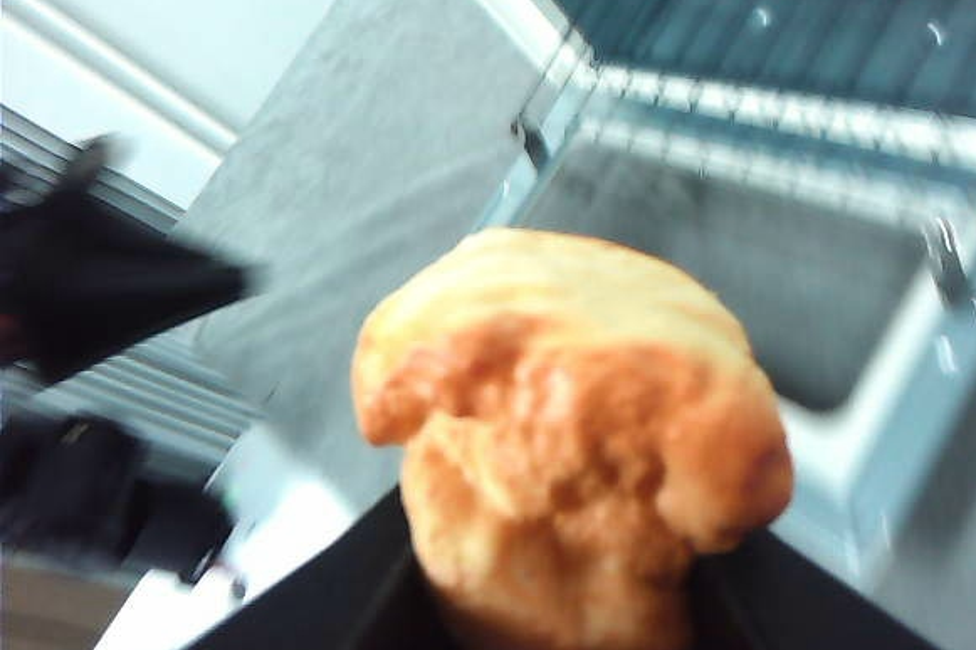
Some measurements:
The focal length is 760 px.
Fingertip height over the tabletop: 233 millimetres
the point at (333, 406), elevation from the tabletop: 0 millimetres
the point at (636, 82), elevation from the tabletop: 50 millimetres
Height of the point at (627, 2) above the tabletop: 49 millimetres
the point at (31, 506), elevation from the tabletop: 134 millimetres
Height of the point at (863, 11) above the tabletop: 20 millimetres
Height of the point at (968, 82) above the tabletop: 16 millimetres
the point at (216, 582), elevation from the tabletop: 0 millimetres
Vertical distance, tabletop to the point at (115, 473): 96 millimetres
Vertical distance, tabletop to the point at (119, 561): 67 millimetres
